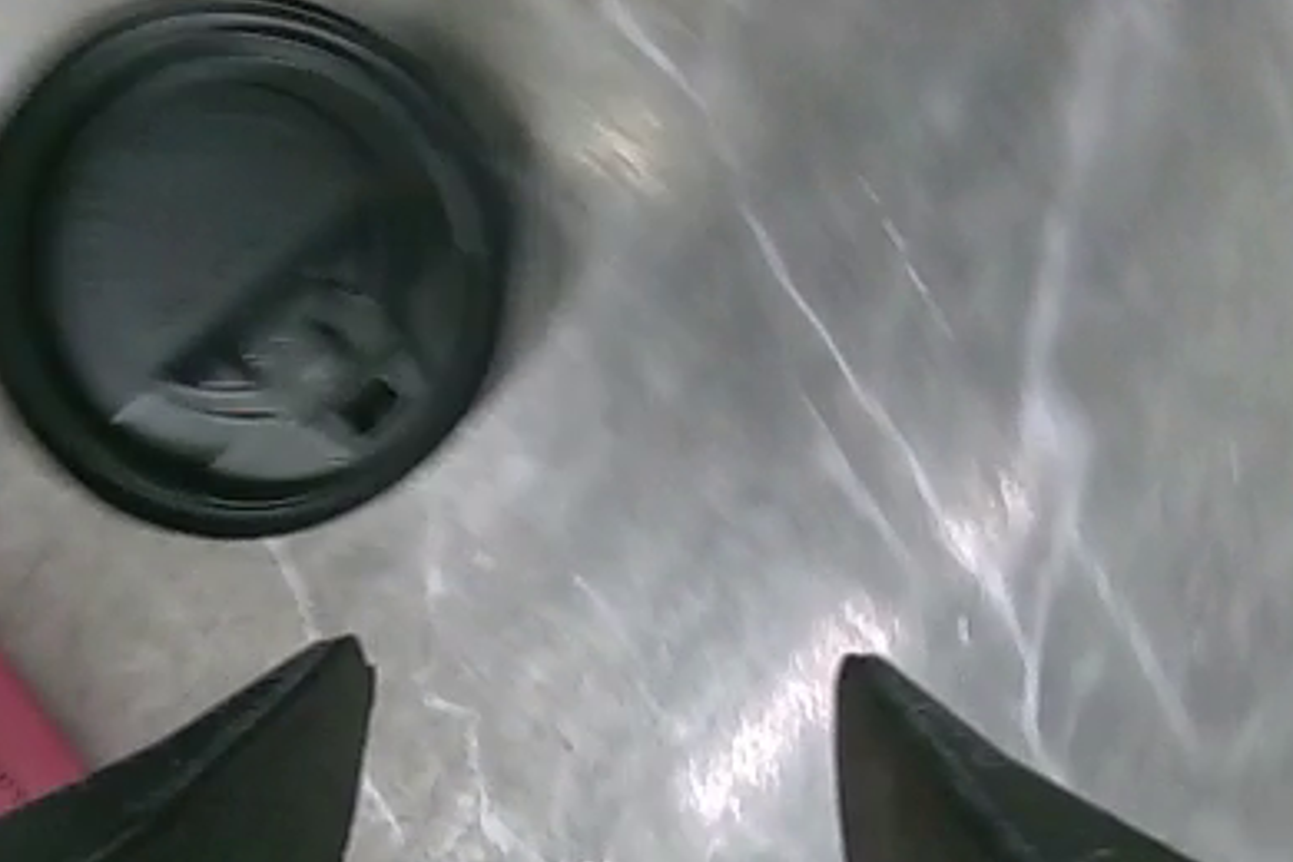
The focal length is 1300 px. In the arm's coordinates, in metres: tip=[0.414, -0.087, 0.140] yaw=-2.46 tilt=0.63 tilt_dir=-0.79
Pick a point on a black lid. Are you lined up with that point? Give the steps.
Black lid: pixel (243, 237)
Spot straight below the gripper: (672, 460)
Gap right in the picture ≈ -0.074 m
Gap up in the picture ≈ 0.046 m
Picture right, in the arm's axes = (cos(yaw), sin(yaw)) = (cos(-2.46), sin(-2.46)) = (-0.777, -0.630)
Picture up, in the arm's axes = (-sin(yaw), cos(yaw)) = (0.630, -0.777)
Move = gap right · picture right + gap up · picture up = -0.074 · (-0.777, -0.630) + 0.046 · (0.630, -0.777) = (0.086, 0.011) m
Goal = tip + move = (0.414, -0.087) + (0.086, 0.011) = (0.500, -0.076) m
Distance to move = √(0.086² + 0.011²) = 0.087 m
Lined up (within 0.02 m)? 0.087 ≥ 0.02, so no
